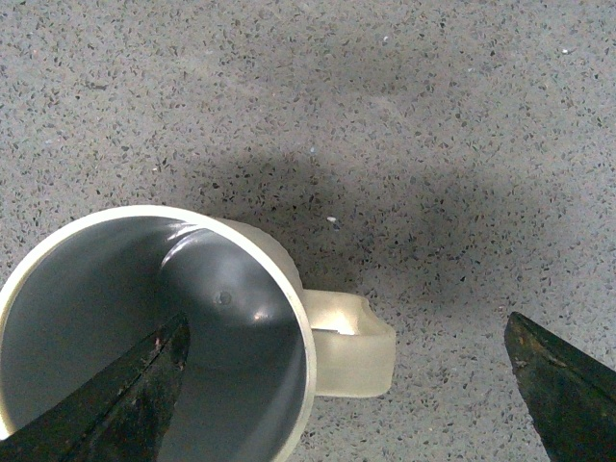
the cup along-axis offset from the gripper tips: 0.06 m.
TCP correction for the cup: 0.02 m to the left and 0.07 m down.
